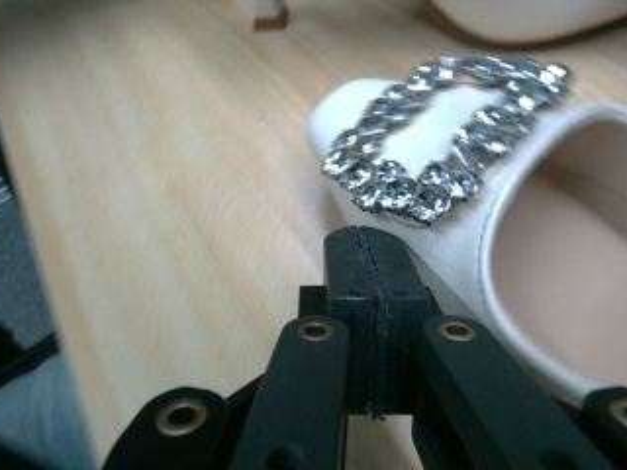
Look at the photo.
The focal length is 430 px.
Find the distance between the point at <102, 175> and the camera. (Unit: inches)

From the lens, the point at <102, 175> is about 6.8 in away.

Range to the point at <196, 55>, in inches?

The distance between the lens and the point at <196, 55> is 8.0 in.

Measured from the camera, is the point at <49, 118> farther than the point at <110, 226>? (Y/N)

Y

Find the distance between the point at <196, 55> and the point at <49, 118>. (Unit: inches)

The segment joining the point at <196, 55> and the point at <49, 118> has a length of 2.9 in.

For my depth test, please say which of the point at <547, 230> and the point at <116, 163> is the farther object.

Of the point at <547, 230> and the point at <116, 163>, the one with the larger depth is the point at <116, 163>.

Give the depth of the point at <381, 425> relative to the camera. (Unit: inches)

The depth of the point at <381, 425> is 3.9 in.

